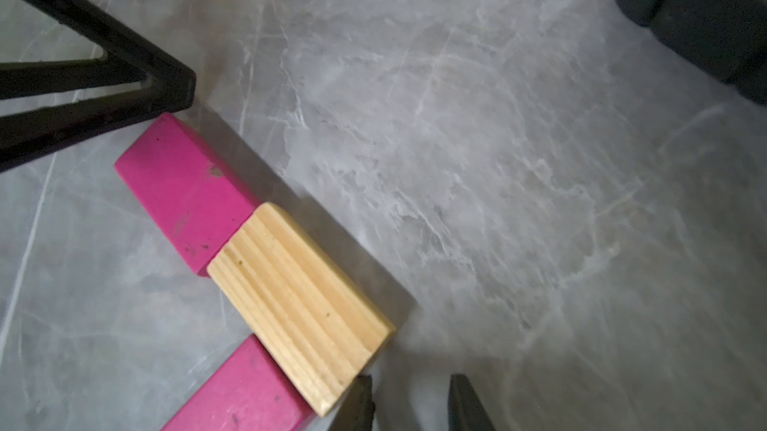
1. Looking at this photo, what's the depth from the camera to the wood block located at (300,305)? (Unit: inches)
I'd say 3.9 inches.
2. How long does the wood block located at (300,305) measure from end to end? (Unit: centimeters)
Best guess, 5.9 centimeters.
